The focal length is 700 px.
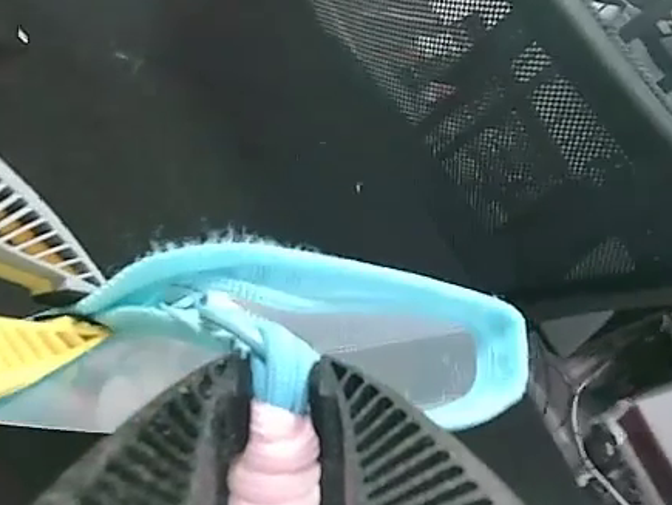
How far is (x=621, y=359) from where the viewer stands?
1465mm

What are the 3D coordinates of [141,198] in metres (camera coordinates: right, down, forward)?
(-0.113, -0.031, 0.404)

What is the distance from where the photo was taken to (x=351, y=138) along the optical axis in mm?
531

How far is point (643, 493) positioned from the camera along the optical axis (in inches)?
54.15

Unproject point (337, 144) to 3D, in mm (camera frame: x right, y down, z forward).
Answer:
(1, -80, 519)

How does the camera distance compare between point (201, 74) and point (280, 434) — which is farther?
point (201, 74)

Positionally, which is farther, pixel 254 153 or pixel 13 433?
pixel 254 153

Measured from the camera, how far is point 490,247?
59.2 cm

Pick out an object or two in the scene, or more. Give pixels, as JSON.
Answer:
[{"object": "black mesh panel", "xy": [539, 122]}]

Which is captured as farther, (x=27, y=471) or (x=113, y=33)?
(x=113, y=33)

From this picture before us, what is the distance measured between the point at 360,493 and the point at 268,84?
0.444 m

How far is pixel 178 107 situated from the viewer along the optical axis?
1.483ft

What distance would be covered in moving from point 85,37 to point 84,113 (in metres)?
0.059

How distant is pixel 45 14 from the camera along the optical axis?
0.426m

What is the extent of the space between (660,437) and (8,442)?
1.439 metres

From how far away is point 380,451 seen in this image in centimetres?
10.3

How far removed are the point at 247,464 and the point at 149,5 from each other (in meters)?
0.424

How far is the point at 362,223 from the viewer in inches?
19.51
